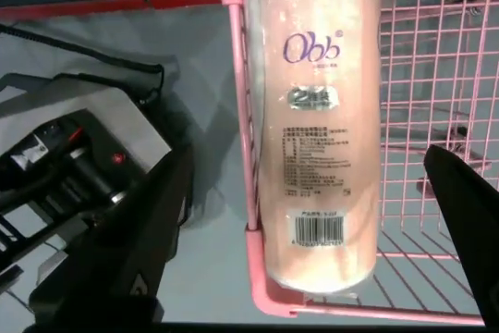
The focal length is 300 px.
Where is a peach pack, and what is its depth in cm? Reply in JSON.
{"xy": [311, 111], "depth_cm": 17.3}
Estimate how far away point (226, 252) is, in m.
1.107
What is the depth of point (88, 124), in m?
0.706
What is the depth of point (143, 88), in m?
0.804
